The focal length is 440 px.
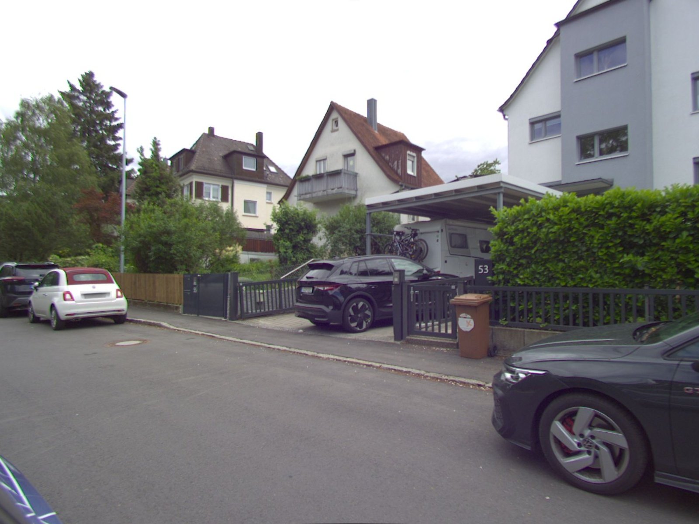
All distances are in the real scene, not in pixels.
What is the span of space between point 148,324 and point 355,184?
14.4 meters

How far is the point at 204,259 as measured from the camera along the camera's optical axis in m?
16.4

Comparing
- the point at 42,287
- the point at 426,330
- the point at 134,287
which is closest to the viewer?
the point at 426,330

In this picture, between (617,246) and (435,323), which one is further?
(435,323)

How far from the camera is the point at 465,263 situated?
14.2 meters

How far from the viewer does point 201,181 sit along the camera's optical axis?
110ft

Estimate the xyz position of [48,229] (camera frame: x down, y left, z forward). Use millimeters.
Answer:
(-1862, 18005, 26414)

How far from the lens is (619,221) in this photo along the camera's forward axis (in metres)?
5.74

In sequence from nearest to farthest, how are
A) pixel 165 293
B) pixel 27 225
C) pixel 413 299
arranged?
pixel 413 299 < pixel 165 293 < pixel 27 225

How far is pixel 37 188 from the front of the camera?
36.6 meters

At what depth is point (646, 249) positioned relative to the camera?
18.8 feet

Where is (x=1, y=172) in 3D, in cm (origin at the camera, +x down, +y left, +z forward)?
(-720, 2880, 3657)

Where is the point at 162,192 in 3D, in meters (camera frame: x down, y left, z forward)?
(-3.15, 8.76, 20.57)

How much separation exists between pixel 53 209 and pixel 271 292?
2134 centimetres

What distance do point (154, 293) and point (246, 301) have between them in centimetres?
440

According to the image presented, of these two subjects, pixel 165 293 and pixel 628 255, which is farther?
pixel 165 293

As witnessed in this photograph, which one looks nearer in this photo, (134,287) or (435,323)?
(435,323)

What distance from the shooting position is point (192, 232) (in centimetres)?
1376

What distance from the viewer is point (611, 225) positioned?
5964 mm

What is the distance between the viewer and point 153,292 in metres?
14.5

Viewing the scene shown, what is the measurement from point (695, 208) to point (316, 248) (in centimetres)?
1285

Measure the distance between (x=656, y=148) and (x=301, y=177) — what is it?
17.8 meters

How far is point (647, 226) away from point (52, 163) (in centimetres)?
4411
